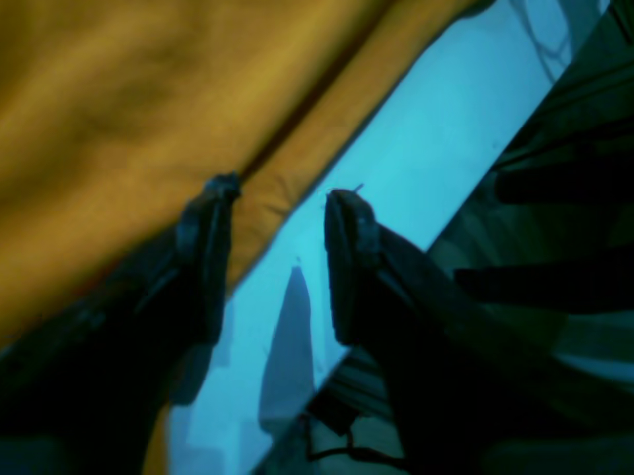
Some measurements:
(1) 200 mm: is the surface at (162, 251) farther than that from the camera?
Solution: No
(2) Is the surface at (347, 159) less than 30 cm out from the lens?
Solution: Yes
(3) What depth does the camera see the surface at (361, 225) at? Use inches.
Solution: 3.3 in
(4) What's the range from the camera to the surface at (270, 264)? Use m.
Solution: 0.126 m
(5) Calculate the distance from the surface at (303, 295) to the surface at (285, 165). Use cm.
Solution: 4.8 cm
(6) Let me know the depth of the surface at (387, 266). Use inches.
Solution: 3.0 in
